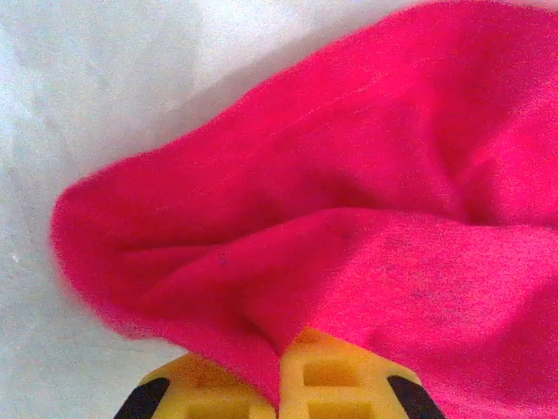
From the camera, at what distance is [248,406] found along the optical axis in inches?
2.20

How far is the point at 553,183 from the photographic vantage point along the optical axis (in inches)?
4.01

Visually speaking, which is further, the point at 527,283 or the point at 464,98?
the point at 527,283

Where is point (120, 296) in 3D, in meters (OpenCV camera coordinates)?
(-0.035, 0.020, 0.078)

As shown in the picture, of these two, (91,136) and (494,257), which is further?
(494,257)

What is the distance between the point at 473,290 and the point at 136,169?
10.3 cm

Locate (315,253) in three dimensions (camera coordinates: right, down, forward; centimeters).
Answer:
(1.0, 1.1, 8.6)

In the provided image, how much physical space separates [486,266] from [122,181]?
10.5 centimetres

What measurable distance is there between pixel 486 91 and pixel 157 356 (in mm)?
113

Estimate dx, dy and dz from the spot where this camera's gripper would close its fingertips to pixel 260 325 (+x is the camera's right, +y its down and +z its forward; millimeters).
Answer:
(-4, -9, -14)

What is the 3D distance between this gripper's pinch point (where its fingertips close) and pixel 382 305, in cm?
3.3

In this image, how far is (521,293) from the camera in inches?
4.51

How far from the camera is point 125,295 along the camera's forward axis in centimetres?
7.9

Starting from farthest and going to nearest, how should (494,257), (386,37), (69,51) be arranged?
(494,257) > (386,37) > (69,51)

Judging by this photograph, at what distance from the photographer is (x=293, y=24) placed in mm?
74

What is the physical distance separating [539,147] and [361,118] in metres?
0.056

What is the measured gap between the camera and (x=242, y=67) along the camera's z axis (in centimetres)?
7.3

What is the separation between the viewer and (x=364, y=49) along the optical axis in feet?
0.262

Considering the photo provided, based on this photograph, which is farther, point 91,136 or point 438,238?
point 438,238

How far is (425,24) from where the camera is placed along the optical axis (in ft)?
0.271

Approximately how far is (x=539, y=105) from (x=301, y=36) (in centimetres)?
6.6

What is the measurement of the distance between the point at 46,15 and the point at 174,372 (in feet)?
0.221

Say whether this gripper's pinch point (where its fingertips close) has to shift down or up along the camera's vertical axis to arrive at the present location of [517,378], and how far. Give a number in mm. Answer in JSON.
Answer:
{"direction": "down", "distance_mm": 24}

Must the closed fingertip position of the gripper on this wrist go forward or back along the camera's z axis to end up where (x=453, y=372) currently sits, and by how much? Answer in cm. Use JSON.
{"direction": "forward", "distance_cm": 2.3}

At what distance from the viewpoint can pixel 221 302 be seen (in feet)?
0.271

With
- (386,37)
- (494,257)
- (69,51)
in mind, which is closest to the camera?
(69,51)

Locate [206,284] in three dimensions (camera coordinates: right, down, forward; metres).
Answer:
(-0.016, 0.017, 0.081)
